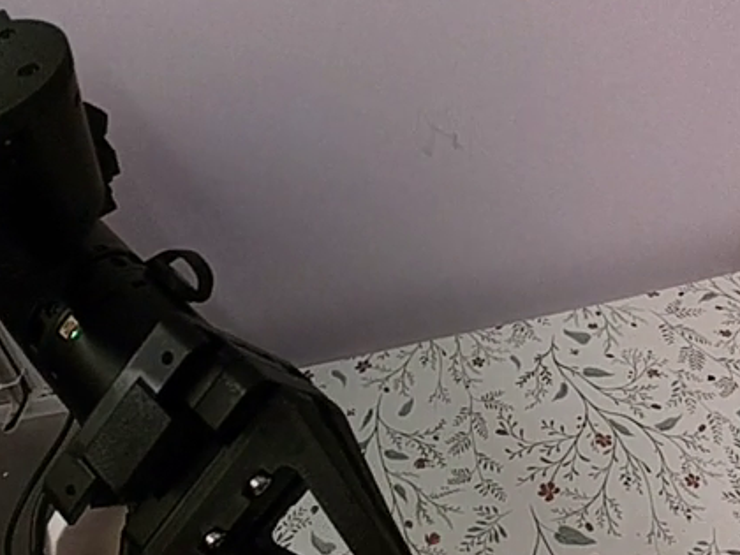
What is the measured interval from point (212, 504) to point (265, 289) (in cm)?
53.4

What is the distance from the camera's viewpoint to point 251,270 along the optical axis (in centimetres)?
66.1

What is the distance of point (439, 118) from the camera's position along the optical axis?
1.950 feet

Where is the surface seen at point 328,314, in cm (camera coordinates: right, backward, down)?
(-4.8, -70.1, 4.3)

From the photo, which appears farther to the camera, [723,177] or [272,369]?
[723,177]

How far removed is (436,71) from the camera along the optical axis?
0.57m

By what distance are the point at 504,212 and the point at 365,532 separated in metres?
0.55

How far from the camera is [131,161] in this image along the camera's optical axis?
22.77 inches

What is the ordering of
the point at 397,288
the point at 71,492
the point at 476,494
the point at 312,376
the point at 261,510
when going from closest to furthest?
the point at 71,492, the point at 261,510, the point at 476,494, the point at 312,376, the point at 397,288

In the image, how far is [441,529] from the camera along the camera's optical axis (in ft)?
1.48

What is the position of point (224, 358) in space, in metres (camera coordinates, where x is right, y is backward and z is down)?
(-0.037, -0.148, 0.020)

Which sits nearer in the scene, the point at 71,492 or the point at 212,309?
the point at 71,492

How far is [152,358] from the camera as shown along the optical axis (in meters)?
0.14

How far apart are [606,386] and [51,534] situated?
20.24 inches

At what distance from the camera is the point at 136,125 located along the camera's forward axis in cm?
56.1

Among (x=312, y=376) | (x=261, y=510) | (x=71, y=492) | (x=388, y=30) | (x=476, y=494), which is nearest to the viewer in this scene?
(x=71, y=492)

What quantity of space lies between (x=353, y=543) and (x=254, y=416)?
0.142 feet

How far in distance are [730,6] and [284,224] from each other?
1.833 feet

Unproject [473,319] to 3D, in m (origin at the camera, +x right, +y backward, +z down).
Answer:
(0.126, -0.727, 0.051)

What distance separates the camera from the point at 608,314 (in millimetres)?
643

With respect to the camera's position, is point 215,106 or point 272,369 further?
point 215,106

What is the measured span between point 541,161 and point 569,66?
10.9 cm

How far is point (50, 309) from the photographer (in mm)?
179
